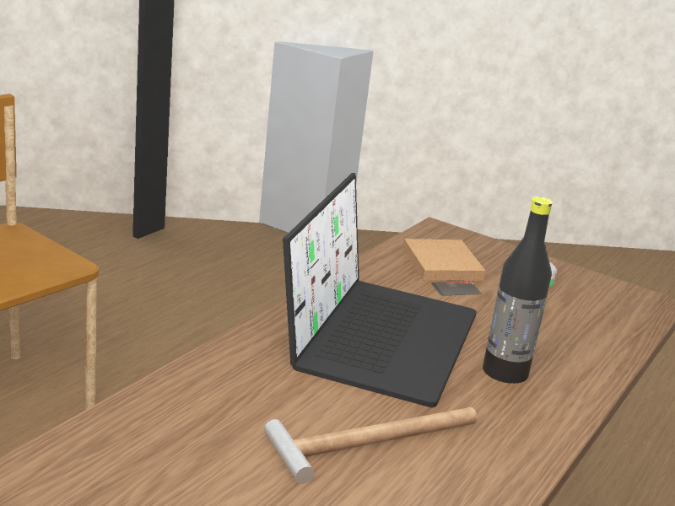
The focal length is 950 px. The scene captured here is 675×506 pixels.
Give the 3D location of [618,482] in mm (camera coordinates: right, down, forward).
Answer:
(818, 668, 2755)

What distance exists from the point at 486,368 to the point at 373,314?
0.230 m

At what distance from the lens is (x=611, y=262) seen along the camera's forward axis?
167.89 inches

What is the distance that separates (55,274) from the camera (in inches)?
100.26

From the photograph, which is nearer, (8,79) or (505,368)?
(505,368)

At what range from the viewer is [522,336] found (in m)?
1.485

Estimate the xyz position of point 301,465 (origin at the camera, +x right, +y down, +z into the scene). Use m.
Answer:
(-0.046, 0.275, 1.221)

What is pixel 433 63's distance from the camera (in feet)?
13.111

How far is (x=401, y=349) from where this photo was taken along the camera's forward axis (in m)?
1.556

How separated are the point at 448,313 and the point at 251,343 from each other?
1.228 ft

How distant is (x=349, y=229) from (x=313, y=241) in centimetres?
19.5

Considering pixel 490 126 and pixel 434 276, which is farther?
pixel 490 126

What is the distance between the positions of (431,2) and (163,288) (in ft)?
5.235

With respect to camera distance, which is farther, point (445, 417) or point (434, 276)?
point (434, 276)

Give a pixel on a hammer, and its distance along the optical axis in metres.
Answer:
(356, 438), 1.300 metres

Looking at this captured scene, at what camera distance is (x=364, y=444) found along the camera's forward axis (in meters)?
1.311

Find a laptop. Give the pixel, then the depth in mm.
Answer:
(363, 314), 1650 mm

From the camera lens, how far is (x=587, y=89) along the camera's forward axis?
4.110 metres

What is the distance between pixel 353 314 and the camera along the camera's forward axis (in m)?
1.646
